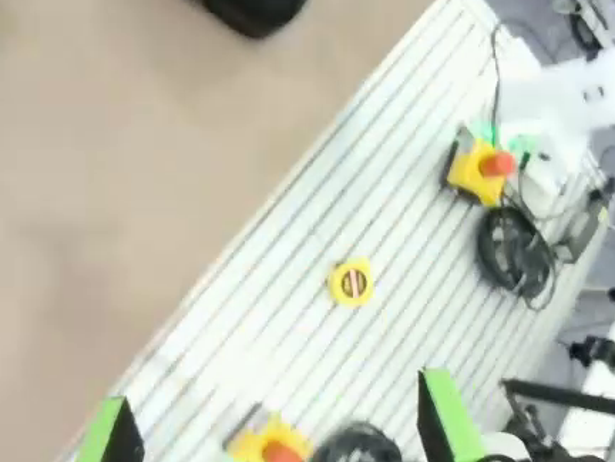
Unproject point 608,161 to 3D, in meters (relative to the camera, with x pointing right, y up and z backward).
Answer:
(1.438, 0.335, -2.172)

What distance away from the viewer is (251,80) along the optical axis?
491 millimetres

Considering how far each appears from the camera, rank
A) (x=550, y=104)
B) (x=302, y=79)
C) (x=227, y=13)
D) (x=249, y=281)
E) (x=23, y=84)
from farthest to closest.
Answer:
(x=550, y=104) → (x=249, y=281) → (x=302, y=79) → (x=227, y=13) → (x=23, y=84)

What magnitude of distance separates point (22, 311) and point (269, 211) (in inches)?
13.04

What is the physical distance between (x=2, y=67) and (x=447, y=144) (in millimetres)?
615

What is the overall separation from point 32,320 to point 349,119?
47.6cm

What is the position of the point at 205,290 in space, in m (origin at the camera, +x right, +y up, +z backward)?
(-0.121, -0.070, -0.605)

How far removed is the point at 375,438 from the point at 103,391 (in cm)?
40.4

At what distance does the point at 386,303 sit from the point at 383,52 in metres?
0.340

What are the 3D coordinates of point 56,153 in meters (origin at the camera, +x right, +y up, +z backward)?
(-0.217, 0.069, -0.410)

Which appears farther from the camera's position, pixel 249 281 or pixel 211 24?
pixel 249 281

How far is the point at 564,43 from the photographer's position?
81.66 inches

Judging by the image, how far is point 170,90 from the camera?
17.94 inches

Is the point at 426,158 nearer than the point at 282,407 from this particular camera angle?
No

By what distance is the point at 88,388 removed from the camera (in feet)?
1.366

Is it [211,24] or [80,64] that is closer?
[80,64]

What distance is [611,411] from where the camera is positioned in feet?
1.587

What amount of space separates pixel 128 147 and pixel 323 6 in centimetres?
26.2

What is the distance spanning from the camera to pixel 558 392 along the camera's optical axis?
0.562 meters

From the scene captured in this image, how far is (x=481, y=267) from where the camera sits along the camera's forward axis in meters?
0.795

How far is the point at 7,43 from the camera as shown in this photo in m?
0.389

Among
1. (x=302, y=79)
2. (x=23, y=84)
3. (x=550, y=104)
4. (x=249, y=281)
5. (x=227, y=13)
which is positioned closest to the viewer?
(x=23, y=84)

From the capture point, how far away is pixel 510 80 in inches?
30.33
